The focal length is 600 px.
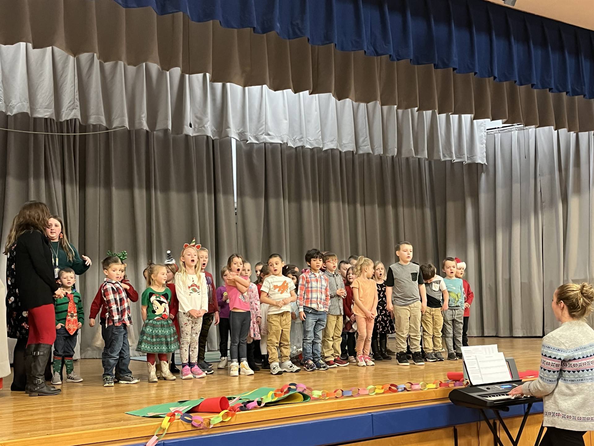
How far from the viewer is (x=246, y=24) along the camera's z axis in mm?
4410

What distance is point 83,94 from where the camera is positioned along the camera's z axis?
690 centimetres

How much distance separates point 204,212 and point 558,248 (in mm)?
5425

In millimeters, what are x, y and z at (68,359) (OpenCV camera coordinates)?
(-1966, 1177, 5184)

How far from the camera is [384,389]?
4.05 m

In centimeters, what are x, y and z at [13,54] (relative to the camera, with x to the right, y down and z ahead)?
(-309, -183, 657)

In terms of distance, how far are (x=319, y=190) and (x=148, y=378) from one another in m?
4.99

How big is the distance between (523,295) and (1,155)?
7.82 meters

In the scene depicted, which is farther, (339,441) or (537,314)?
(537,314)

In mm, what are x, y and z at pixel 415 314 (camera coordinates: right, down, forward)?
(1232, 955, 6262)

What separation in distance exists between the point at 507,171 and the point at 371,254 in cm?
263

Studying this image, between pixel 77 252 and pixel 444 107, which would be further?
pixel 444 107

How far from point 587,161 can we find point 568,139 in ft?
1.49

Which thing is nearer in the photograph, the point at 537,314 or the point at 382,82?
the point at 382,82

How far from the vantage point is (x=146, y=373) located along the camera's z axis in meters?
5.79

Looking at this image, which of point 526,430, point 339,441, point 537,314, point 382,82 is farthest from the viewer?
point 537,314

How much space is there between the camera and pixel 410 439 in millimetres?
3840

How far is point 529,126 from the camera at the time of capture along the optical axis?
781cm

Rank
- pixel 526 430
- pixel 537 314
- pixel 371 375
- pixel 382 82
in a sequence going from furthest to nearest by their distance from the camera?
pixel 537 314 > pixel 382 82 > pixel 371 375 > pixel 526 430

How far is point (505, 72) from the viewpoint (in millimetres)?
5680

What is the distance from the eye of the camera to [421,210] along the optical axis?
10.6m

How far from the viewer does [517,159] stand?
32.2 ft

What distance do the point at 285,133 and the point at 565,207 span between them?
15.0ft
